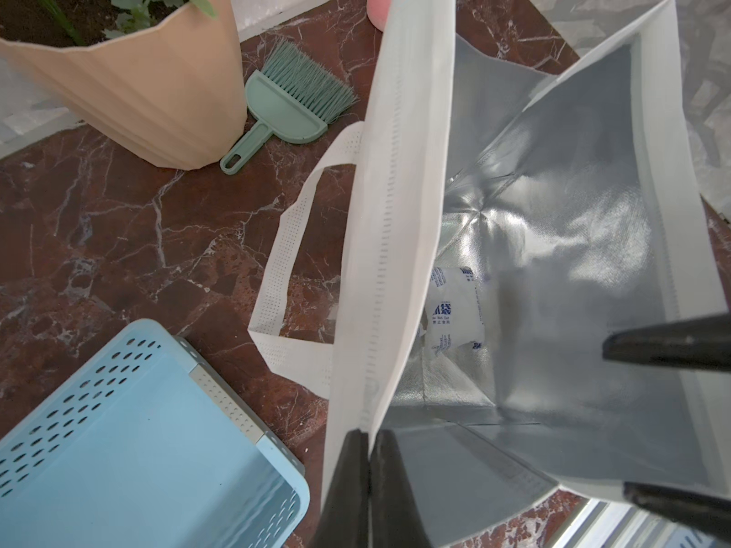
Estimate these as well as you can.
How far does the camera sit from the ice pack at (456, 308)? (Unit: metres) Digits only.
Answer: 0.357
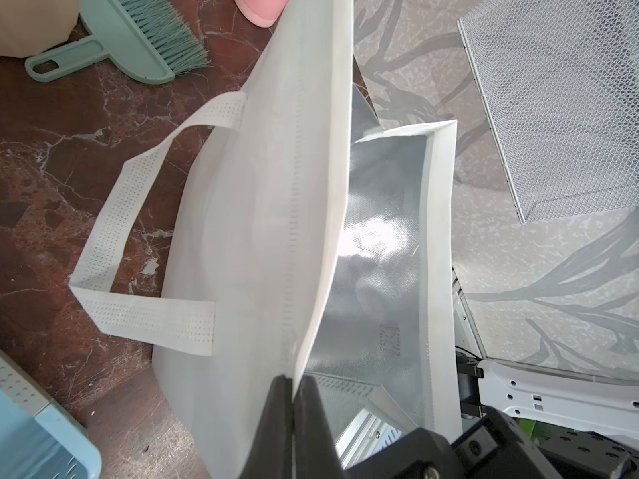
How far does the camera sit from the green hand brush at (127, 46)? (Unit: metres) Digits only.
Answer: 0.303
